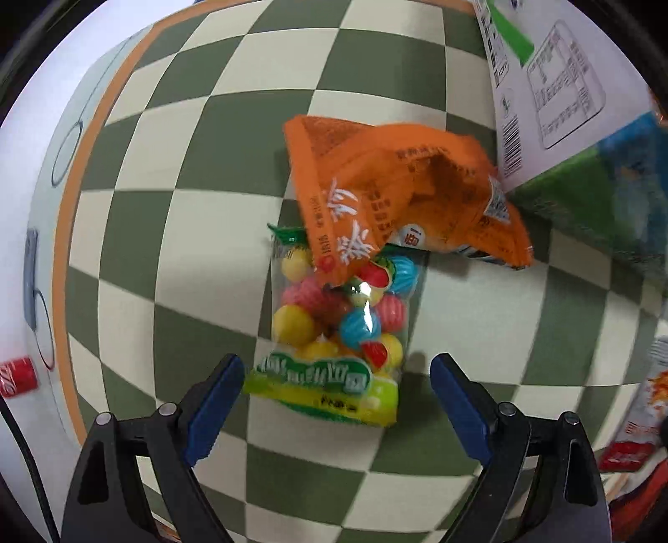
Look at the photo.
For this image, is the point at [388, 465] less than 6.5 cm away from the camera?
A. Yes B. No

B

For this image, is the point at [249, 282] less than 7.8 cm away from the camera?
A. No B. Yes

A

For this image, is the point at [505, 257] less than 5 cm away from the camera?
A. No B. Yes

A

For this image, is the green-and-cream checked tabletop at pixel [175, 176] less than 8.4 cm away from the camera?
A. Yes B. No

B

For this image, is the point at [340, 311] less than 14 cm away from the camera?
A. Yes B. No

A

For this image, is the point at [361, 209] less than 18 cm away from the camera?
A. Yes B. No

A

